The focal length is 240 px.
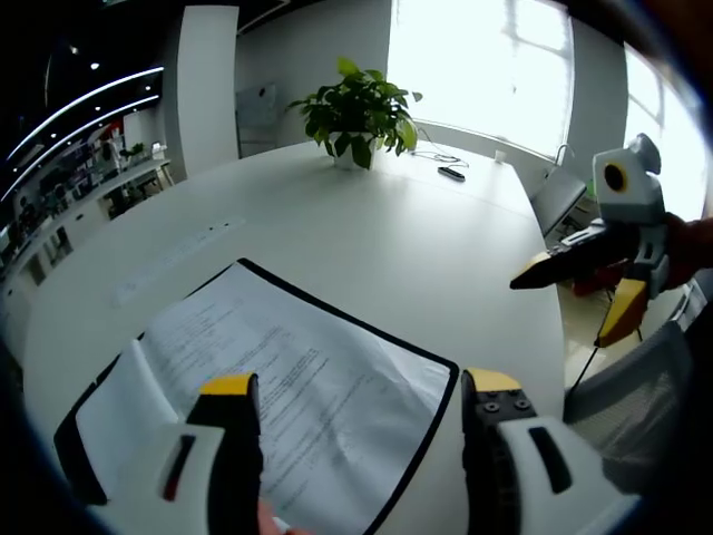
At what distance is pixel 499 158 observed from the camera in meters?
1.26

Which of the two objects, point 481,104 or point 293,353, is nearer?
point 293,353

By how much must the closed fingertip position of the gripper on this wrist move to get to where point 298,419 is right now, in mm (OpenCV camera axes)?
(-51, 59, 34)

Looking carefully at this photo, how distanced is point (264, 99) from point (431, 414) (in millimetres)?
3395

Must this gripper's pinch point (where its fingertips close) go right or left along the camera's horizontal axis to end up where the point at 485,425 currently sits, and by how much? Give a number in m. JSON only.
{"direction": "right", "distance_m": 0.038}

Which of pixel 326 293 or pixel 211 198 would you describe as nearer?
pixel 326 293

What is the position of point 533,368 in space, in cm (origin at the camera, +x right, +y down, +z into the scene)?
(19.3, 11.2, 19.1)

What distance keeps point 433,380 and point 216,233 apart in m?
0.42

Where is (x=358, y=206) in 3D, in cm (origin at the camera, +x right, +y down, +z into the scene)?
(-0.3, -12.7, 47.5)

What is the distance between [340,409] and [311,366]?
0.158 feet

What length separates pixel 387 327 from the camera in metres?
0.24

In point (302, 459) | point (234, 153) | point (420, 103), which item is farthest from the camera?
point (234, 153)

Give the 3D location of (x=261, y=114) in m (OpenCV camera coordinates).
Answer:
(-1.307, -2.041, 2.433)

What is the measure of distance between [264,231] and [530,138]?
91.90 inches

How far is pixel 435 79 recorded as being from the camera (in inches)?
63.30

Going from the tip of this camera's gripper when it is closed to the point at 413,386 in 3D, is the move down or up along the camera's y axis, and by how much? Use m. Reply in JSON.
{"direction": "down", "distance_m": 0.038}

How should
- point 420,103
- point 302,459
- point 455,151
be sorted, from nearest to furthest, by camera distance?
point 302,459 → point 455,151 → point 420,103

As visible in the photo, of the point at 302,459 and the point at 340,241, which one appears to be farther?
the point at 340,241

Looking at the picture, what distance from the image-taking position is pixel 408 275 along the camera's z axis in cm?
31.0

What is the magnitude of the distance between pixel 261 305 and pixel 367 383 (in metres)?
0.14

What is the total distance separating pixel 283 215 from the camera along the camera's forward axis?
0.43 metres

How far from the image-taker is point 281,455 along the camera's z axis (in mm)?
124

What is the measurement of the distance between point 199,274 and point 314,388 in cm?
24.4

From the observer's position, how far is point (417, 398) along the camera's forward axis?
0.16m

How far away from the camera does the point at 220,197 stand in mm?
523

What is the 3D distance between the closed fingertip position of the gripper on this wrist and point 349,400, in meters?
0.07

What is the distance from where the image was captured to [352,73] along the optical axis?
0.55 meters
